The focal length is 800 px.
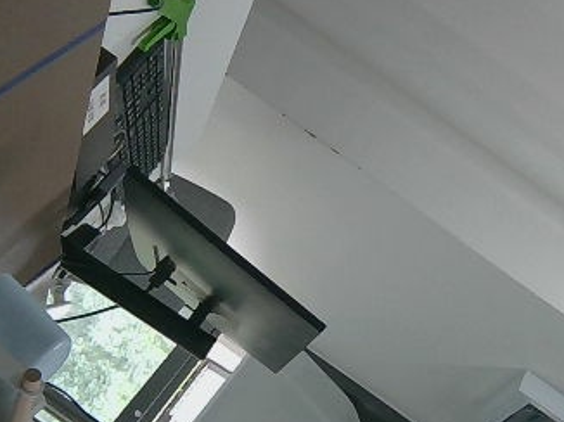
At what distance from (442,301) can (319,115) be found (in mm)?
712

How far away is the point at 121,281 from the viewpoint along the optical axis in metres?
1.221

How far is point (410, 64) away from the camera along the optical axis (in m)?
2.541

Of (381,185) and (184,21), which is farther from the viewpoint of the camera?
(381,185)

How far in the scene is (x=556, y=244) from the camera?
248.6cm

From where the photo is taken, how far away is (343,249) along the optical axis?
2639 millimetres

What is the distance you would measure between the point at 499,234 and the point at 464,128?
359 millimetres

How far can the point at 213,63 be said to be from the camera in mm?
1570

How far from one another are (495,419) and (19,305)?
2269 millimetres

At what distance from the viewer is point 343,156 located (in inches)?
94.56

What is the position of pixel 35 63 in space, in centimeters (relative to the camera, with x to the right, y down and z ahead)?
(-20.9, -12.5, 70.7)

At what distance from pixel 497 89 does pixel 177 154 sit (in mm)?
1406

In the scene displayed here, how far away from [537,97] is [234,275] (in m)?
2.011

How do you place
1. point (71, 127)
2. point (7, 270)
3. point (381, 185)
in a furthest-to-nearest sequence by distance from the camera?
1. point (381, 185)
2. point (7, 270)
3. point (71, 127)

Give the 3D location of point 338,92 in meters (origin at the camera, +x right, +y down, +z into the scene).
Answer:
(0.177, -0.370, 2.550)

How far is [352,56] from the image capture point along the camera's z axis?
103.21 inches

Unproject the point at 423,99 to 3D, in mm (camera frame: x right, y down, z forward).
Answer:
(448, -353, 2568)

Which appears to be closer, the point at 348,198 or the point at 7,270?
the point at 7,270

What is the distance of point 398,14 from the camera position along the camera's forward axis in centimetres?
275.6

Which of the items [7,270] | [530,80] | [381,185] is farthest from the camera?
[530,80]

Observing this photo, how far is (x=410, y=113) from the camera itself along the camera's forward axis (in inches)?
102.22

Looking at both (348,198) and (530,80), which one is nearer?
(348,198)

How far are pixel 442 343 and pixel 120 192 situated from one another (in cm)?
151.2
